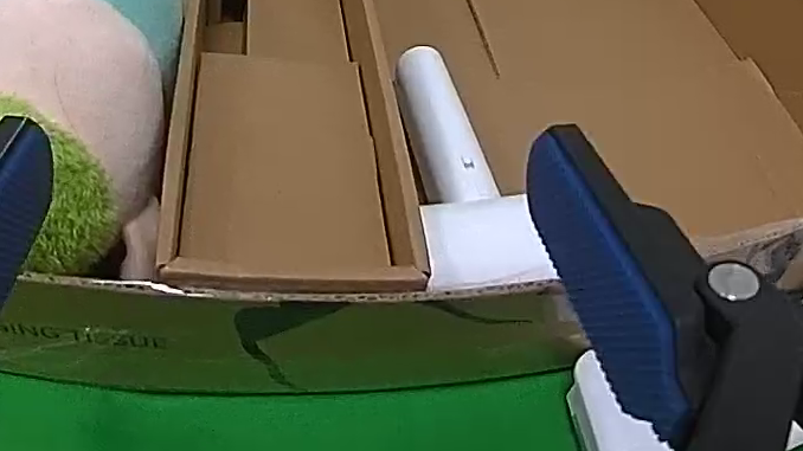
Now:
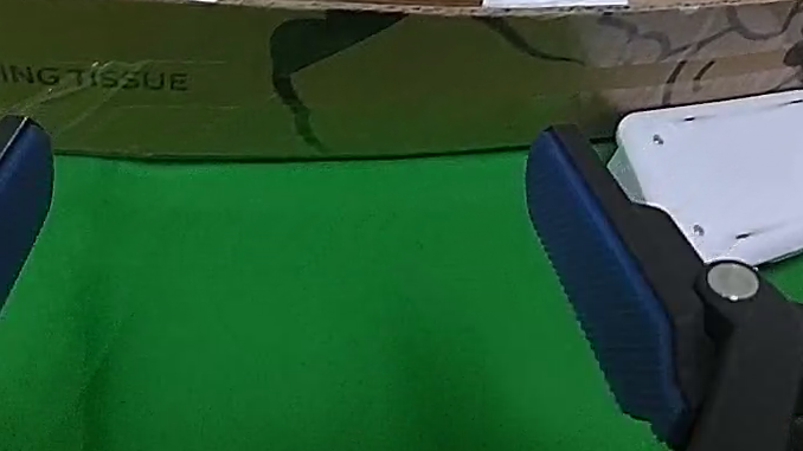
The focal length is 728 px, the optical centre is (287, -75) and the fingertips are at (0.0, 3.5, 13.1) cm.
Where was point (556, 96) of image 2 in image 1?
[511, 345]
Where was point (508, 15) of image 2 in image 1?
[449, 298]
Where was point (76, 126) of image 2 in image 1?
[75, 365]
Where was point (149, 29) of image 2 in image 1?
[129, 309]
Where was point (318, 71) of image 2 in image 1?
[281, 339]
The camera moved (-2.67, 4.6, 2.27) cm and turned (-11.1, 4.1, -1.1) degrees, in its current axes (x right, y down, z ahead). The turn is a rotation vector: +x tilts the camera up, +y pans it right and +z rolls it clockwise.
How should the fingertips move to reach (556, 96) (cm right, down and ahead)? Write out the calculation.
Same point in image 1: (511, 345)
Lens distortion: too large to triangulate
Depth: about 20.9 cm
Right of the camera: about 8.3 cm
Down from the camera: about 5.3 cm
Offset = (right, down, depth) - fingertips = (8.3, 5.3, 20.9) - (0.0, 3.5, 13.1) = (8.3, 1.8, 7.8) cm
Would closing now pinch that exact spot? no
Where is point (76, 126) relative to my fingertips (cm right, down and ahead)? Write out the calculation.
Same point in image 1: (75, 365)
Lens distortion: too large to triangulate
Depth: about 19.7 cm
Right of the camera: about -6.0 cm
Down from the camera: about 5.8 cm
Offset = (right, down, depth) - fingertips = (-6.0, 5.8, 19.7) - (0.0, 3.5, 13.1) = (-6.0, 2.3, 6.6) cm
Would closing now pinch that exact spot? no
